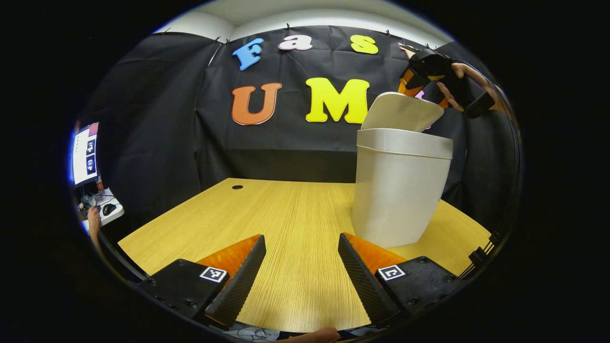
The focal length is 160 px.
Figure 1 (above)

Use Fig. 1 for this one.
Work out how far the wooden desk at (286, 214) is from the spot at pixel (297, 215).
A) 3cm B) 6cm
A
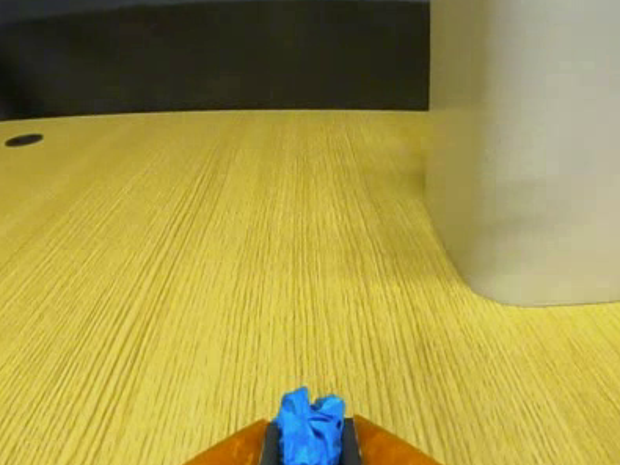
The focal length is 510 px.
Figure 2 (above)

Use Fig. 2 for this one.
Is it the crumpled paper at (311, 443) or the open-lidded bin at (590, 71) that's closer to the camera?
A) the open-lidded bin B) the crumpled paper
B
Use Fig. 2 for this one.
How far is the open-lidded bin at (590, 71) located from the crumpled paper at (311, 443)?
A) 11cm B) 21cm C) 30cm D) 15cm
B
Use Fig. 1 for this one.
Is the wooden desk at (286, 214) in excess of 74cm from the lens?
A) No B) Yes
A
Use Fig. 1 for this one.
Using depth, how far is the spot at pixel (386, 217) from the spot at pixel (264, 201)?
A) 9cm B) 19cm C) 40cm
C
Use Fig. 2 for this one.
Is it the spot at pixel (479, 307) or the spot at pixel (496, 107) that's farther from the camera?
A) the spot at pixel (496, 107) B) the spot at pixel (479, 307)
B
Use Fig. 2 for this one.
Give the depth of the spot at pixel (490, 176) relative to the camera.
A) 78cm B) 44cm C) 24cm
C
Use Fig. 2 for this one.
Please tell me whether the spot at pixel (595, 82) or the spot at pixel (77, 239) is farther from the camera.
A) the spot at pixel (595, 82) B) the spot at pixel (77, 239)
B
